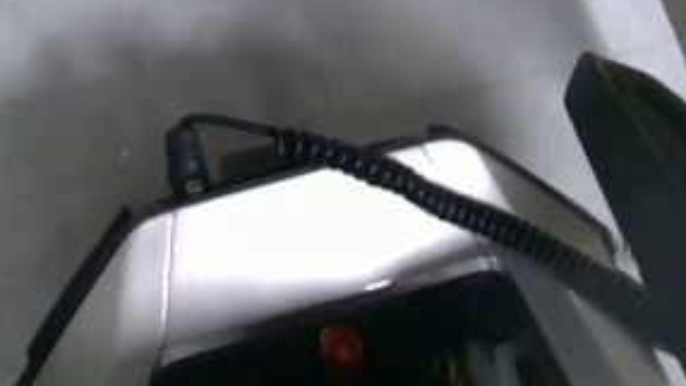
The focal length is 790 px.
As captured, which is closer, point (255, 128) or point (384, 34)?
point (255, 128)

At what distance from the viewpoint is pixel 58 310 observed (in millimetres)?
523

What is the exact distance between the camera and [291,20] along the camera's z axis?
2.363 feet

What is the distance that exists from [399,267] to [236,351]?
125 millimetres

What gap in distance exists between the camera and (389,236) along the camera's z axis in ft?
1.801

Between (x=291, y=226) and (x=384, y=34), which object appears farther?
(x=384, y=34)

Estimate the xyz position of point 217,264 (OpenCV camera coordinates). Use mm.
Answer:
(-84, 47, 519)

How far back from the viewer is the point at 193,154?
538mm

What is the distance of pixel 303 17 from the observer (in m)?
0.723

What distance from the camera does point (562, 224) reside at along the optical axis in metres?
0.590

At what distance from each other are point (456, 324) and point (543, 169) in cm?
30.5

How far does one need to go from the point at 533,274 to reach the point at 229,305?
218 mm

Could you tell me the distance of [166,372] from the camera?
20.57 inches

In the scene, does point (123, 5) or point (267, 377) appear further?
point (123, 5)

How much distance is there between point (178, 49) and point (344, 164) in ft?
0.835

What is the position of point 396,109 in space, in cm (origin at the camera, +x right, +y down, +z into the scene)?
(5.0, -8.3, 76.8)

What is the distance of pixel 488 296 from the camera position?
57.9 centimetres

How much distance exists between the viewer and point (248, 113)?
730 mm

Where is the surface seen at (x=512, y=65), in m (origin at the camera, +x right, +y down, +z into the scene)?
(0.162, -0.126, 0.788)

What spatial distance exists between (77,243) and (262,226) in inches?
10.84

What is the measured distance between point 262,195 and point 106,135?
9.90 inches
